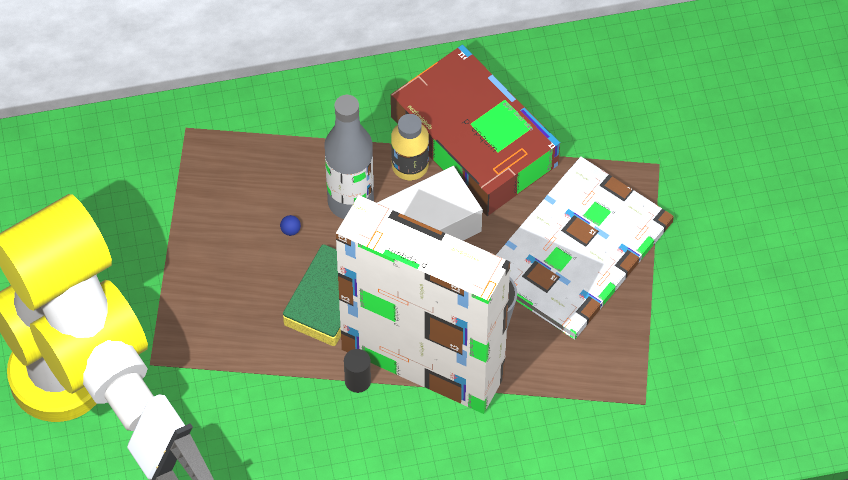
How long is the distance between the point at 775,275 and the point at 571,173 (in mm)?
295

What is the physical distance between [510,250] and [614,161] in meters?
0.199

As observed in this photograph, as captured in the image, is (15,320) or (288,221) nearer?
(15,320)

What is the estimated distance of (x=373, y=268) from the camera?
3515 mm

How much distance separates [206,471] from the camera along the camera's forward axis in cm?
330.9

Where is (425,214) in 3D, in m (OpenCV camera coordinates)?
(0.002, -0.032, 3.775)

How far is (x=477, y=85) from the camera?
152.45 inches

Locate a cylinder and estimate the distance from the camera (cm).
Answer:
(357,370), 366.9 cm

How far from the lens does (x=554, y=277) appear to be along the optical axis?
377.9 centimetres

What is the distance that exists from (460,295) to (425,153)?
407 millimetres

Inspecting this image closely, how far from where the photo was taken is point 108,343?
11.072 ft

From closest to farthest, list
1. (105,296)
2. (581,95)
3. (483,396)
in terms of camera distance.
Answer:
(105,296), (483,396), (581,95)

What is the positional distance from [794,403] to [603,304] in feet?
0.892

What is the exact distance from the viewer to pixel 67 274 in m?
3.291

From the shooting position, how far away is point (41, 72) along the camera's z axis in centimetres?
414.6

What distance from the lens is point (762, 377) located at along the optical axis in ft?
12.232

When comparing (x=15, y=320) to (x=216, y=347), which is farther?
(x=216, y=347)

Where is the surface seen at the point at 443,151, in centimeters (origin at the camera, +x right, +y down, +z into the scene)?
(2.5, -11.4, 383.1)
